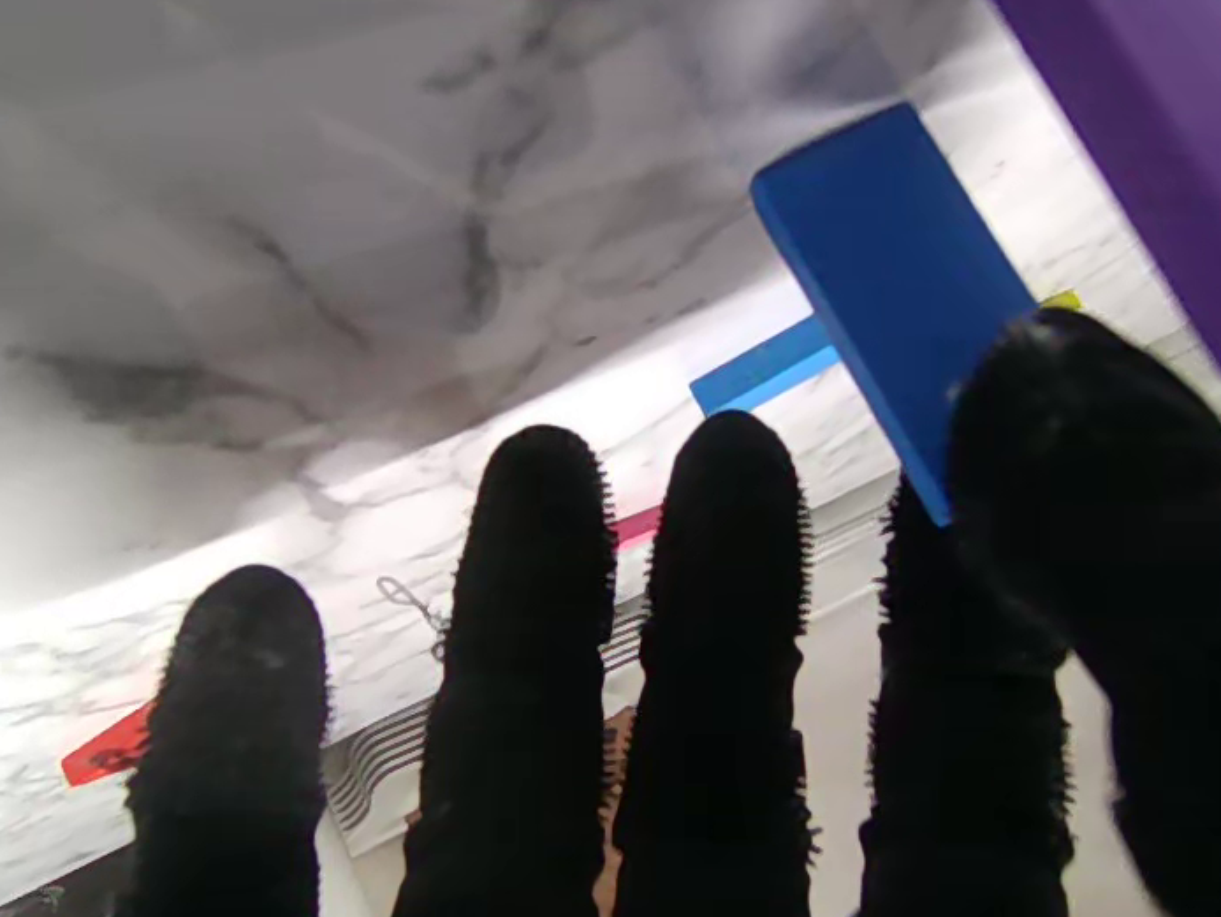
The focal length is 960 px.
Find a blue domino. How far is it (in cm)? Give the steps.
Location: (896, 278)
Endpoints: (837, 355), (1005, 255)
Size in the image = sqrt((1005 - 837)^2 + (355 - 255)^2) = 196 px
Physical size ≈ 1.9 cm
Distance from the camera = focal length * physical size / size in the image = 960 * 1.9 / 196 = 9.3 cm
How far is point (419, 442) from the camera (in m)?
0.137
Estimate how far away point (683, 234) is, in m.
0.114
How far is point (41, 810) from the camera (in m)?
0.279
